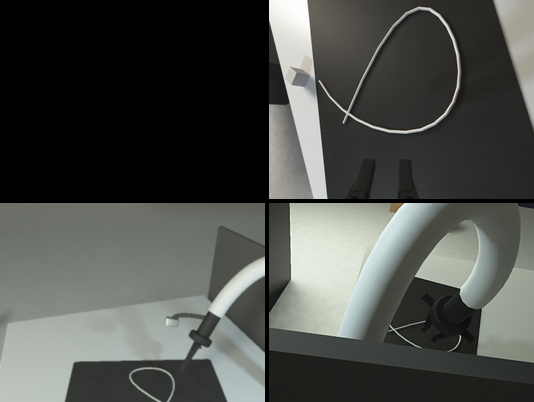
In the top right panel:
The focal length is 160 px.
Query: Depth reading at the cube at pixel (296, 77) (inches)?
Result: about 10.2 inches
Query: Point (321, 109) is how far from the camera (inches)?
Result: about 10.1 inches
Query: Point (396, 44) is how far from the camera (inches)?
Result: about 8.2 inches
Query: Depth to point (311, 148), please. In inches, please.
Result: about 10.3 inches
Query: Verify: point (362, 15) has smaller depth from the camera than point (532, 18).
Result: no
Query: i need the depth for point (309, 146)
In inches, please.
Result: about 10.4 inches
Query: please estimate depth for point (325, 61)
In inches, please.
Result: about 10.3 inches
